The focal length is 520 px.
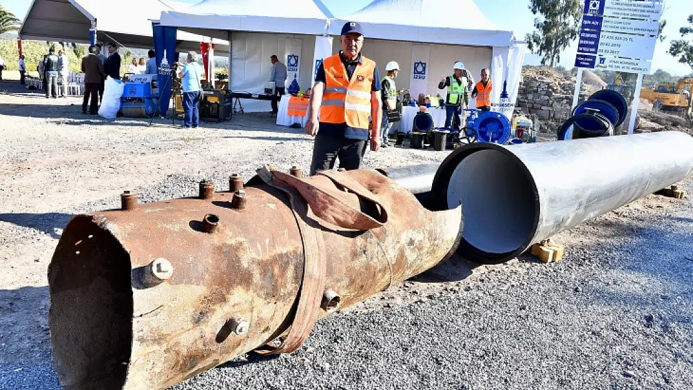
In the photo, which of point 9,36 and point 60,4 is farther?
point 9,36

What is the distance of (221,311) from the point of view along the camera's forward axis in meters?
2.03

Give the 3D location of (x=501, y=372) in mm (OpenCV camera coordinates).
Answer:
(824, 949, 2795)

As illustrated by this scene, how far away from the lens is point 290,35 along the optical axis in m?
17.6

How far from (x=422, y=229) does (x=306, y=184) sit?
36.1 inches

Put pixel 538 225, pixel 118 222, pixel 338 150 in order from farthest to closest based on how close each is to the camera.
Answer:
1. pixel 338 150
2. pixel 538 225
3. pixel 118 222

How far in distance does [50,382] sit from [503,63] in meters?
12.7

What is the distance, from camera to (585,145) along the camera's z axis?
14.8 ft

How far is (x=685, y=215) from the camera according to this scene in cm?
646

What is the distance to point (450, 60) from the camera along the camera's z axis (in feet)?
59.2

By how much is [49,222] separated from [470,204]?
370 cm

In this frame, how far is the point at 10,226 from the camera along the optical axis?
4.52 meters

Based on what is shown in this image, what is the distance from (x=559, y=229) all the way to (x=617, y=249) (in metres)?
1.40

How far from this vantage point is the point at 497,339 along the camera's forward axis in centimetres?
314

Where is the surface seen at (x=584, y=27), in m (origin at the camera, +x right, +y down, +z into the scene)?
(6.10, -4.29, 13.45)

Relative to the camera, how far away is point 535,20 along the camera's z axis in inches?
1661

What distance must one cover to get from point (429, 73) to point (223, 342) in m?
17.4

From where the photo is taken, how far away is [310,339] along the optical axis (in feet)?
9.89

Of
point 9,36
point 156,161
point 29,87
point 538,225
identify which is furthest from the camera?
point 9,36

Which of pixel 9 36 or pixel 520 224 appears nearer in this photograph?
pixel 520 224

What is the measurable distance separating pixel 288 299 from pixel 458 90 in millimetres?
9769

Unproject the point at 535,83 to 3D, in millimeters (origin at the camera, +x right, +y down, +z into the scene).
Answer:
(7947, -4676, 22047)
